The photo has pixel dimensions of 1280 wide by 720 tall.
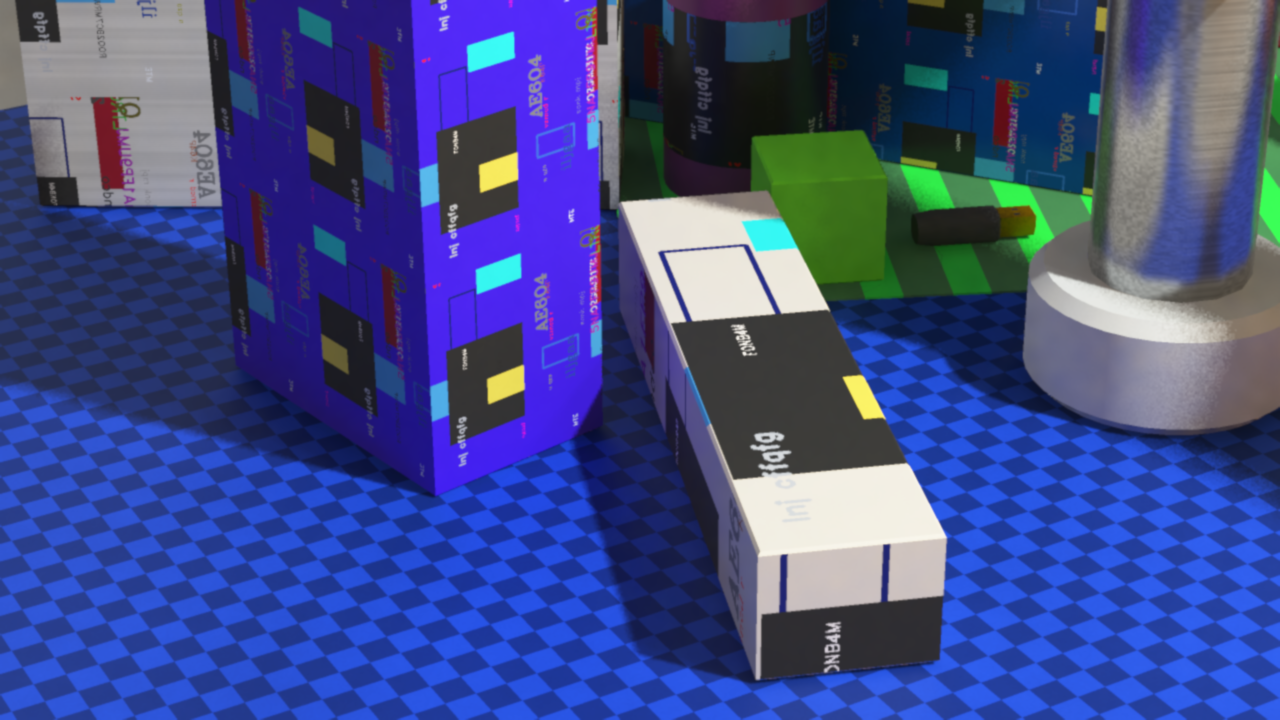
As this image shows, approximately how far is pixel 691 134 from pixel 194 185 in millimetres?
162

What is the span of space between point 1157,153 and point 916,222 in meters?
0.136

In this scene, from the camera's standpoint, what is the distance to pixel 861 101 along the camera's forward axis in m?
0.914

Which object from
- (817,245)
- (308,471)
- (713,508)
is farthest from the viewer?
(817,245)

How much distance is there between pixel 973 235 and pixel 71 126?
291 millimetres

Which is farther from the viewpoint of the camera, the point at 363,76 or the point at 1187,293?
the point at 1187,293

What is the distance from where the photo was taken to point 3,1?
1263 millimetres

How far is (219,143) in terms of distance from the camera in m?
0.761

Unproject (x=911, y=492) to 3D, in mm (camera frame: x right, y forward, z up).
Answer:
(66, 660, -32)

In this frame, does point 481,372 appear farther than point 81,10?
No

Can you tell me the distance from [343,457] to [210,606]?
0.257ft

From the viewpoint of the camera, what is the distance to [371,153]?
2.299 ft

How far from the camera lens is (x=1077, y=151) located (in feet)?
2.917

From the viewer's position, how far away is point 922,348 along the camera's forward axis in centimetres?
80.4

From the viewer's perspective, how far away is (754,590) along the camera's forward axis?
645 mm

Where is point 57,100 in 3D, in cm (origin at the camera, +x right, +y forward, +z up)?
(-18.7, 87.5, 8.3)

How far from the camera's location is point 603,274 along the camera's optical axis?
0.849m

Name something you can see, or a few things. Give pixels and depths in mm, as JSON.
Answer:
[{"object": "block", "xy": [827, 200], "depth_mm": 826}]
